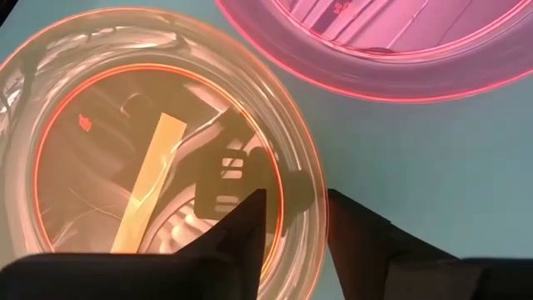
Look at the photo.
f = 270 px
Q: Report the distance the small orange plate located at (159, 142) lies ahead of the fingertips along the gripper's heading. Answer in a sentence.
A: Along the gripper's pointing direction, the small orange plate located at (159, 142) lies ahead of the fingertips by 1.3 centimeters.
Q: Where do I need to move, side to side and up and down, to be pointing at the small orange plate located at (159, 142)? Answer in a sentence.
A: Depth aside, aligning with the small orange plate located at (159, 142) needs a move of 5.7 centimeters to the left and 2.0 centimeters up.
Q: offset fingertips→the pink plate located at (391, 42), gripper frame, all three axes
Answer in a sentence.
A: For the tool tip to get to the pink plate located at (391, 42), move it 3.3 centimeters to the right, 6.0 centimeters up and 0.4 centimeters forward.
